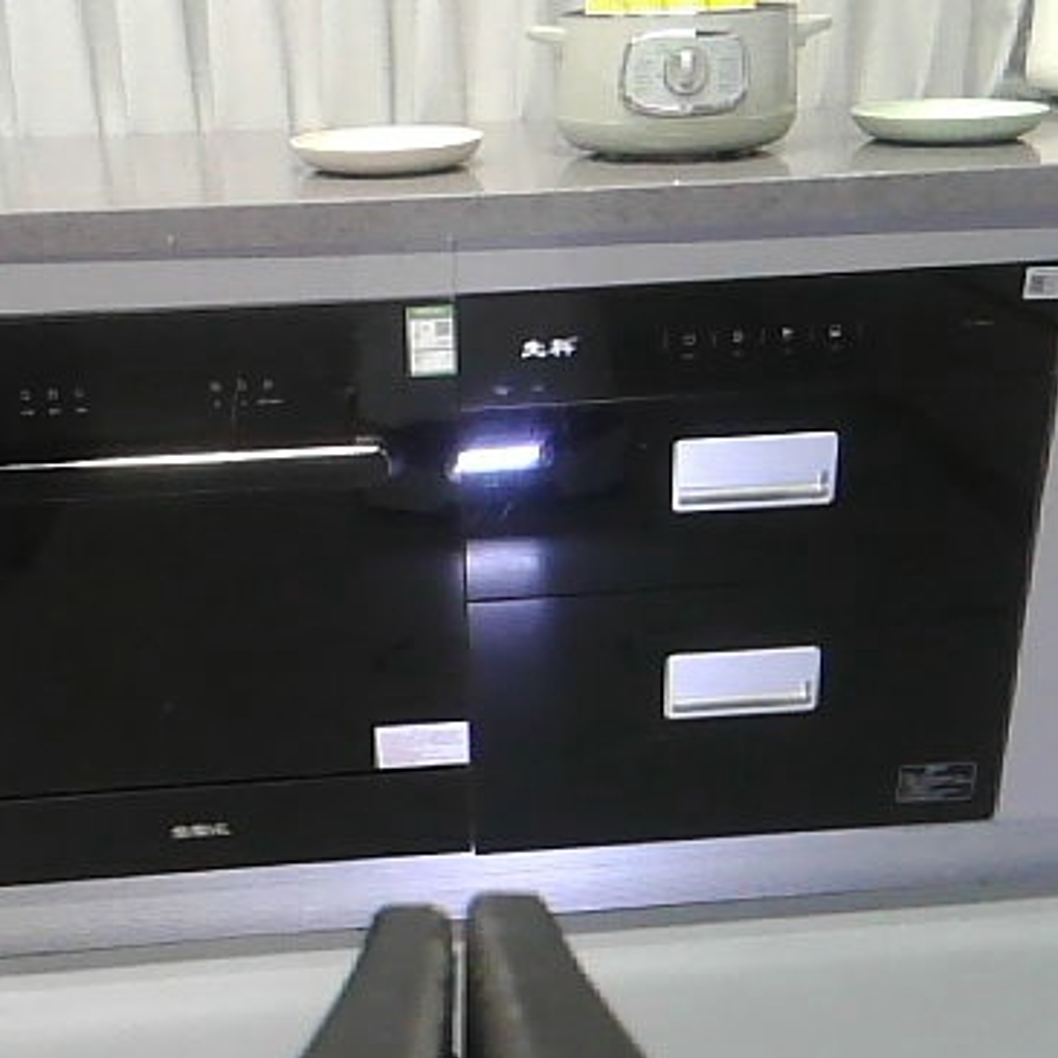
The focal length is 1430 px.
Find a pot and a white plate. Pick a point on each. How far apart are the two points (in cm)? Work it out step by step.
Pot: pixel (653, 85), depth ≈ 134.8 cm
White plate: pixel (357, 146), depth ≈ 148.1 cm
Gap in the image plane ≈ 28.7 cm
Depth gap = 148.1 - 134.8 = 13.3 cm
Distance = √(gap in the image plane² + depth gap²) = √(28.7² + 13.3²) = 31.6 cm
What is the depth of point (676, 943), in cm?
158.5
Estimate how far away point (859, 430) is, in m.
1.400
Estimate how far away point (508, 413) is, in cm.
136.4
